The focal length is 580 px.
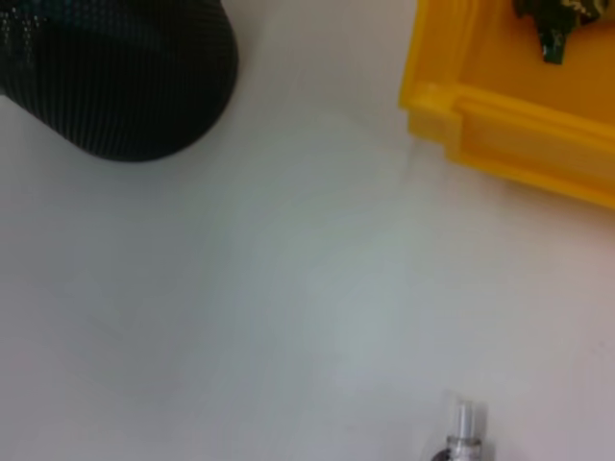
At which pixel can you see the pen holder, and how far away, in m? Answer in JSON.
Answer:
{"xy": [126, 78], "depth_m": 0.172}

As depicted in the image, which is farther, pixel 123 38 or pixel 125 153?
pixel 125 153

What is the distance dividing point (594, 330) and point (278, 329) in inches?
4.24

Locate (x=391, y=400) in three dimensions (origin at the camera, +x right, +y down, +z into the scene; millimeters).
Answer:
(26, 58, 199)

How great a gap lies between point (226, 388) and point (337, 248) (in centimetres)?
6.4

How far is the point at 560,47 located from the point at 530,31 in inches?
0.53

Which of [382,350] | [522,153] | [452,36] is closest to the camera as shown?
[452,36]

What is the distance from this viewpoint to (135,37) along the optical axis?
0.161 meters

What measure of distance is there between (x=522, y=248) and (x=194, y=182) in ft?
0.403

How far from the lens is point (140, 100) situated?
0.186 meters

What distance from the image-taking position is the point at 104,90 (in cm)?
17.3

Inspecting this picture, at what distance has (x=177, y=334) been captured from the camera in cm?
21.2

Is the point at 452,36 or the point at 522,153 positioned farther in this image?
the point at 522,153

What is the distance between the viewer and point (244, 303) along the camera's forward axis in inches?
8.33

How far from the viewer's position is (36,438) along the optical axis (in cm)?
20.9

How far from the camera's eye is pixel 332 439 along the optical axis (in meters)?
0.199

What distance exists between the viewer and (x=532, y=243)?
0.206 meters

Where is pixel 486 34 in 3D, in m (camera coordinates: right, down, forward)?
(0.065, -0.074, 0.221)
